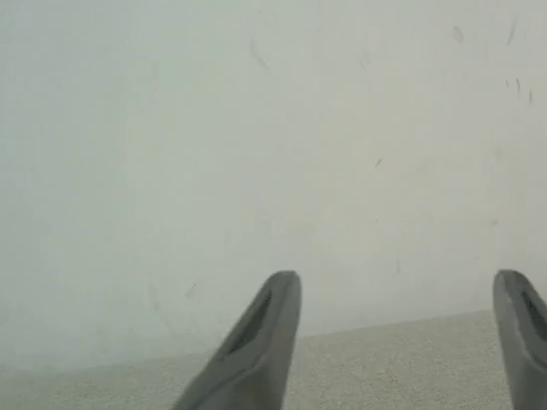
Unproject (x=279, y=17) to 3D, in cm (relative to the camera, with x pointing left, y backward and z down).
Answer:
(-0.6, -46.0, -16.9)

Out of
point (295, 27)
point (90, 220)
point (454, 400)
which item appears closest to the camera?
point (454, 400)

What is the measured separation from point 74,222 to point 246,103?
0.196 meters

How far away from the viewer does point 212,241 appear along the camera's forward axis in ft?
1.769

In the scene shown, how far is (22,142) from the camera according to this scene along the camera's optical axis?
19.44 inches

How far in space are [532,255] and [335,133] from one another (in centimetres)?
31.0

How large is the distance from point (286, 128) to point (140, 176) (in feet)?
0.469

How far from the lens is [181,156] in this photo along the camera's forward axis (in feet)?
1.655

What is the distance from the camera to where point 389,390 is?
333 millimetres

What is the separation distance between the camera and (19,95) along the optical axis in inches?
18.82

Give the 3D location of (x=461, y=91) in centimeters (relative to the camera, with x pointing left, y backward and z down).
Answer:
(-19.4, -49.3, -12.2)

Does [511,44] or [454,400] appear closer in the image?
[454,400]

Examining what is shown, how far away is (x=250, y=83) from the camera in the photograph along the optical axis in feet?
1.578

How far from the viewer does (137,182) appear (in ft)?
1.682

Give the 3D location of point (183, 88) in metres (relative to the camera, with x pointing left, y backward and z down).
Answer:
(0.078, -0.481, -0.105)

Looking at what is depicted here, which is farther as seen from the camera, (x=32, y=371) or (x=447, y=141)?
(x=32, y=371)

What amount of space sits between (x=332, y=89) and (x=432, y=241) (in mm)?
215

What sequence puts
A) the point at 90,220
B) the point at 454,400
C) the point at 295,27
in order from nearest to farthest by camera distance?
the point at 454,400 < the point at 295,27 < the point at 90,220

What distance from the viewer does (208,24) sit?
461 millimetres

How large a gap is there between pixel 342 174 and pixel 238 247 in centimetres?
13.4

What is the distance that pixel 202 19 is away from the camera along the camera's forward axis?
460 millimetres

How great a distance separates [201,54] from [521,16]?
320mm
